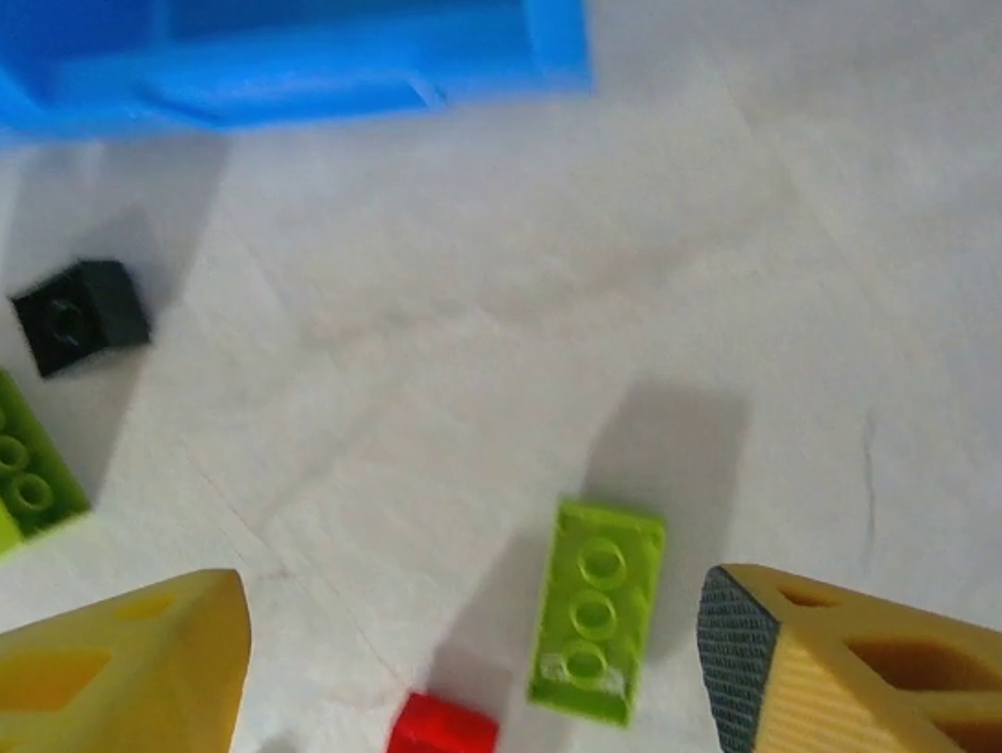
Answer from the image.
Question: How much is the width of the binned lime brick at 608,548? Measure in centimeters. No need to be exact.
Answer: 3

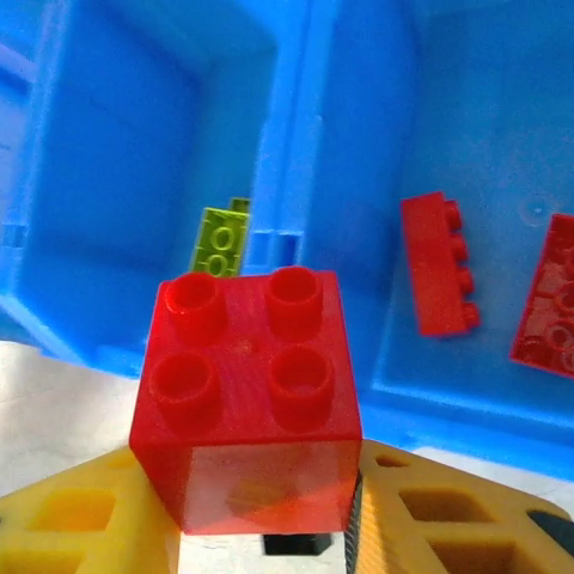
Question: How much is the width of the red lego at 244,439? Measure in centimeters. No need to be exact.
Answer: 3

